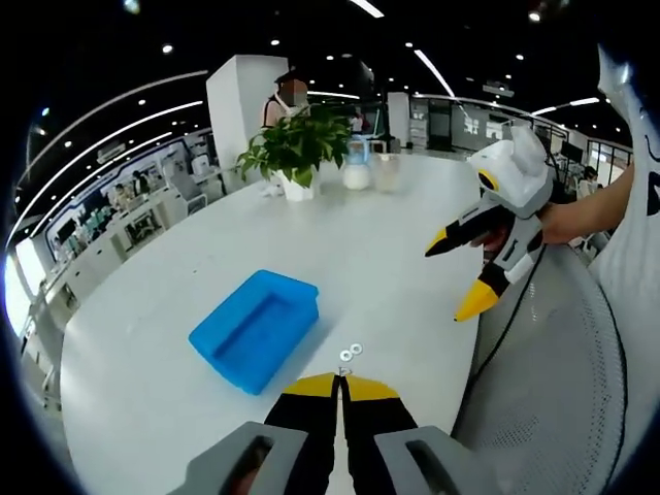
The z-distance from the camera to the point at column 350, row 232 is 52 centimetres.
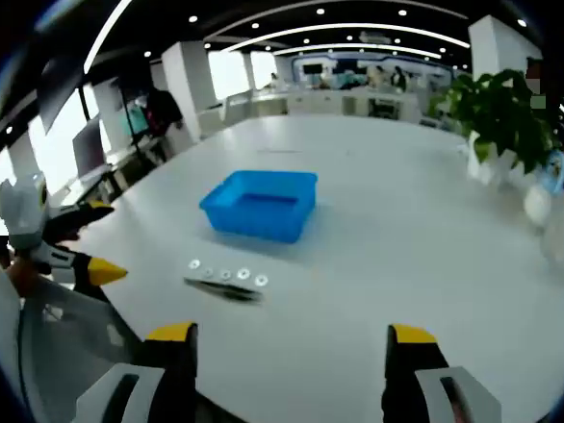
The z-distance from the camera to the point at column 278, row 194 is 38 centimetres.
